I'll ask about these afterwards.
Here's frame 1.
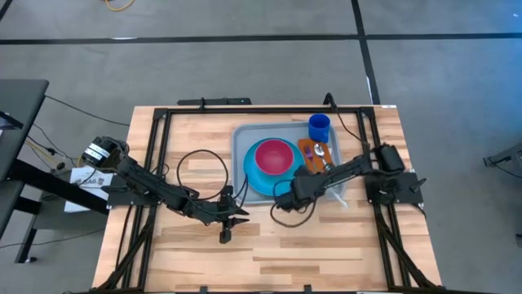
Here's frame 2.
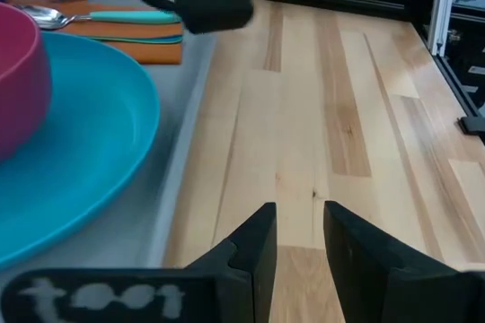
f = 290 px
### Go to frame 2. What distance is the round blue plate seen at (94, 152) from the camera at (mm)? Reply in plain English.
The round blue plate seen at (94, 152) is at a depth of 239 millimetres.

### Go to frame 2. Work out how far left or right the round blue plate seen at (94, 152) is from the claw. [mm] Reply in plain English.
The side-to-side move that centers the gripper on the round blue plate seen at (94, 152) is 162 millimetres to the left.

